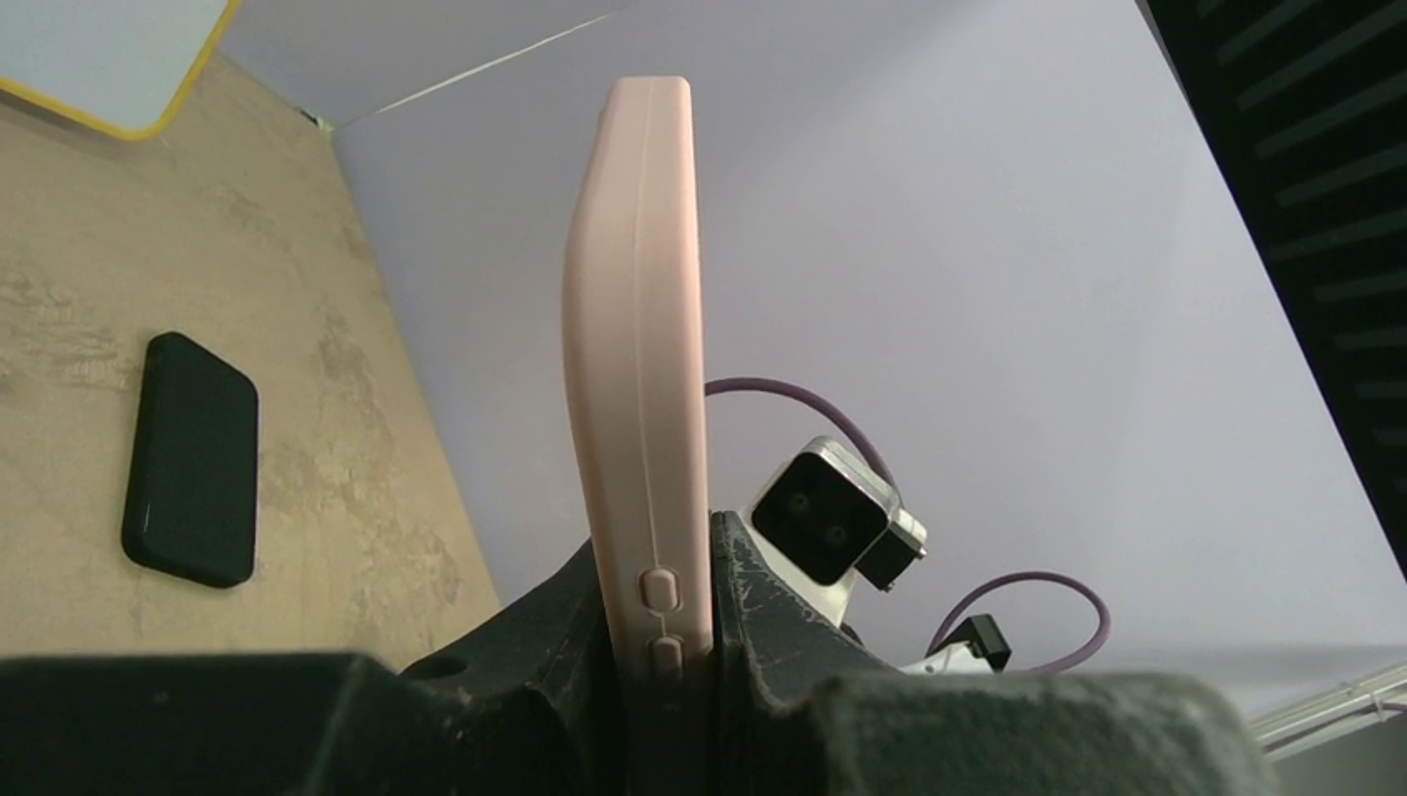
Quick one: is the phone located at column 193, row 481 under 100mm wide?
[A] Yes [B] No
Answer:
[A]
